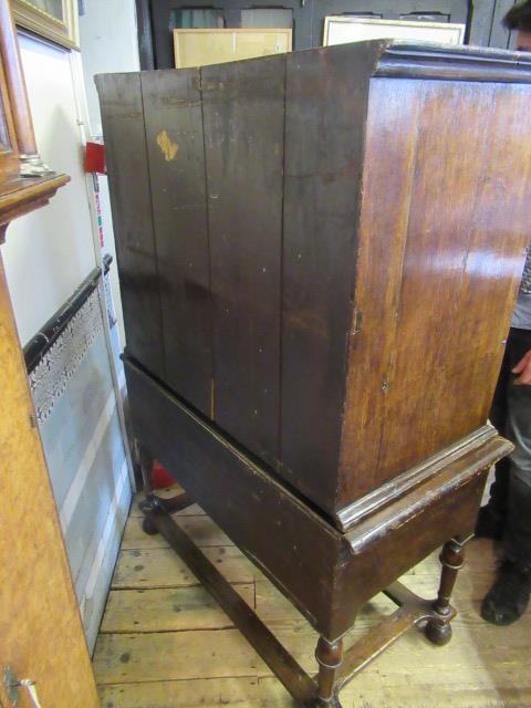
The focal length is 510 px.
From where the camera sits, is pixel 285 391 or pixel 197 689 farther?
pixel 197 689

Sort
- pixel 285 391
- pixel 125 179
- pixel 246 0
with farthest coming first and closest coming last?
1. pixel 246 0
2. pixel 125 179
3. pixel 285 391

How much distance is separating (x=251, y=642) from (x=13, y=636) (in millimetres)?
774

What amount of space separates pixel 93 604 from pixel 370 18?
2.07m

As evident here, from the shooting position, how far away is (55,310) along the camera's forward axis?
3.49ft

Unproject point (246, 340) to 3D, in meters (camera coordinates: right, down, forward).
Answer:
(-0.03, -0.02, 0.82)

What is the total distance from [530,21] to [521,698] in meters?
1.53

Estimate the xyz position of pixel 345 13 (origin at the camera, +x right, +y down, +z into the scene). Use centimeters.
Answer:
(28, -120, 179)

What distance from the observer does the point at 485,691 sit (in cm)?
117

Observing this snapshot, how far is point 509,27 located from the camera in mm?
1202

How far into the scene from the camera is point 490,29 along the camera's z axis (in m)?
1.87

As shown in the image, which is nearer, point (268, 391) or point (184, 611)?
point (268, 391)

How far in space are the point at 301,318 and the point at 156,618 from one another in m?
1.04

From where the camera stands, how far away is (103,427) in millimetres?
1432

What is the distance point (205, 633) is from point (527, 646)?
2.67ft

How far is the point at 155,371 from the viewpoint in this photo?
1.16 metres

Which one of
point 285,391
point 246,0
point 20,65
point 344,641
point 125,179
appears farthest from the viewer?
point 246,0

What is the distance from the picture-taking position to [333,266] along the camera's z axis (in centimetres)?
62

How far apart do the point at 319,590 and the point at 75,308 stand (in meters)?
0.77

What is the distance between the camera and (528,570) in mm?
1339

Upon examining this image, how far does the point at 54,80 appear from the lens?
1.07 metres

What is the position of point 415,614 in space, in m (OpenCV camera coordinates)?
(0.36, 0.63, 1.22)

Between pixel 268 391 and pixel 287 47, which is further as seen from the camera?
pixel 287 47
